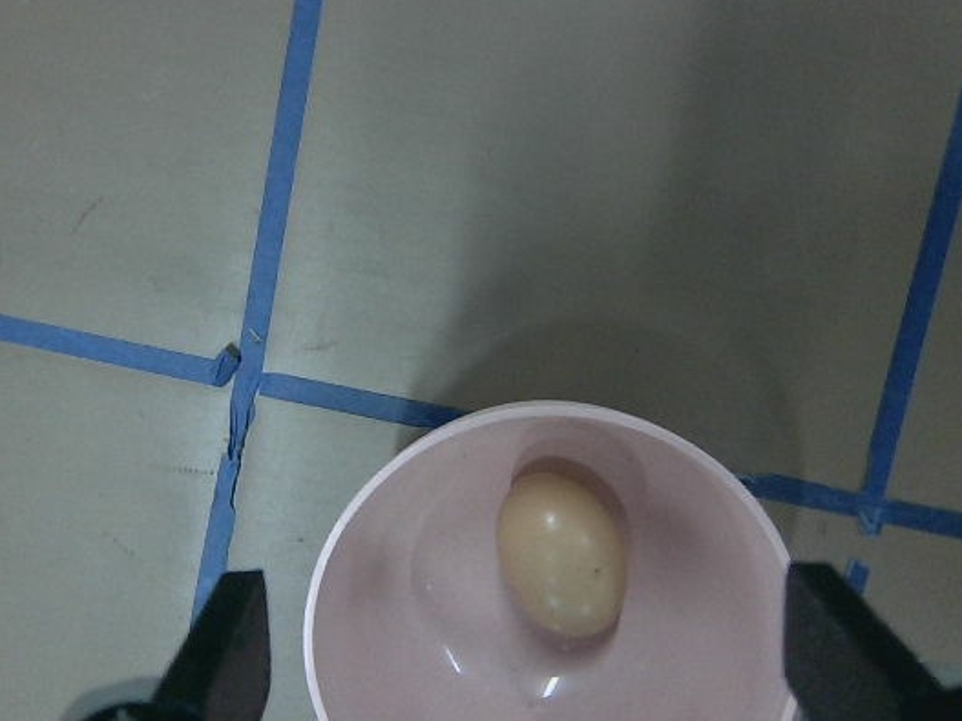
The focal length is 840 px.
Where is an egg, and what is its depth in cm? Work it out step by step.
Pixel: (559, 553)
Opposite edges: (561, 473), (561, 637)
Apparent size = 637 - 473 = 164 px
True size ≈ 5.5 cm
Depth = focal length · true size / apparent size = 840 · 5.5 / 164 = 28.2 cm
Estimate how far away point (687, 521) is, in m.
0.29
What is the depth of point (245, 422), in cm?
32.2
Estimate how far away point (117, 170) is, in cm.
31.5
